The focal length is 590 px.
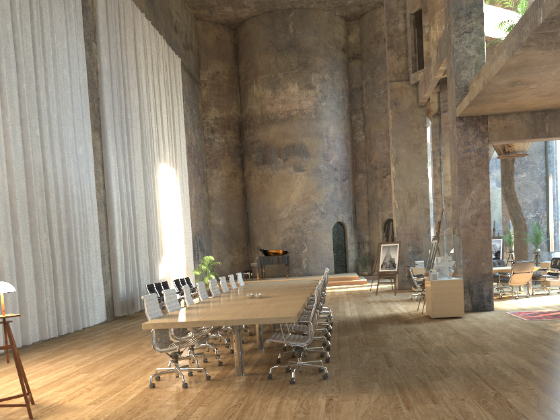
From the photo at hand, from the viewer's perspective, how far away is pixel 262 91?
26.4 meters

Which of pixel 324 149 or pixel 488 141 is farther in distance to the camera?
pixel 324 149

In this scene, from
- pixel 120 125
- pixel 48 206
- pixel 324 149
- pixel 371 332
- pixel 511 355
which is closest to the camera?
pixel 511 355

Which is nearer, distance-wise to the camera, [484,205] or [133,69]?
[484,205]

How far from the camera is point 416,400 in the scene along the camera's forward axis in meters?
5.17

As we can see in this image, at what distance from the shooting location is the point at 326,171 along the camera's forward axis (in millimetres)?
25951

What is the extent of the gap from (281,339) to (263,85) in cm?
2115

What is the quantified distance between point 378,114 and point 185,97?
839 cm

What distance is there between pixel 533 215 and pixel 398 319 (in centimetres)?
882

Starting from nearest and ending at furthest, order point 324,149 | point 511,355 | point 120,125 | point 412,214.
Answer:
point 511,355, point 120,125, point 412,214, point 324,149

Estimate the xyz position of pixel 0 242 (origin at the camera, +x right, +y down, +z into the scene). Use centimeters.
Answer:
(-446, 53, 950)

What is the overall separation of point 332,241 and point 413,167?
785 cm

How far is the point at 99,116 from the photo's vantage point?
14.8 metres

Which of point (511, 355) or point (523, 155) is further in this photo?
point (523, 155)

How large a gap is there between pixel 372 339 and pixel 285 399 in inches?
144

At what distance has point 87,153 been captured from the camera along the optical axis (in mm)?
13379

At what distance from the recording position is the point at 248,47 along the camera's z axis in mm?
27047

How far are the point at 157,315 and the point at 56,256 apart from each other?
215 inches

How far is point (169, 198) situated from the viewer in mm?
19327

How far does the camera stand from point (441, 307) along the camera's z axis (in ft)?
35.5

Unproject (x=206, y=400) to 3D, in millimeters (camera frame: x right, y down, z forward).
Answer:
(-725, 1861, 5608)

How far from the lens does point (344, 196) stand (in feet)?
86.6

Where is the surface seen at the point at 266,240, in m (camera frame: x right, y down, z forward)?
(-0.58, 1.36, 26.11)
